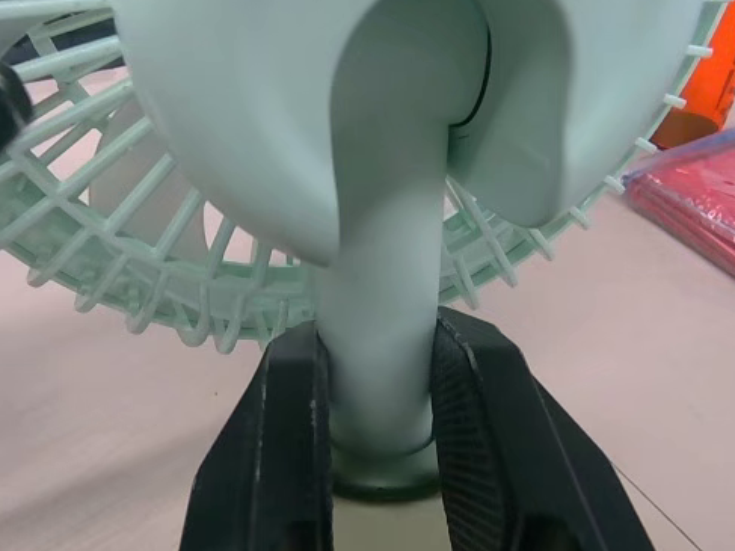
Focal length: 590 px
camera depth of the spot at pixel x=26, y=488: 220 mm
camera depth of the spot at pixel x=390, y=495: 92 mm
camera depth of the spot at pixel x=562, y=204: 64 mm
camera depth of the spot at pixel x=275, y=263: 97 mm
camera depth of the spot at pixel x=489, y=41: 62 mm
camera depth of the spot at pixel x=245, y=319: 97 mm
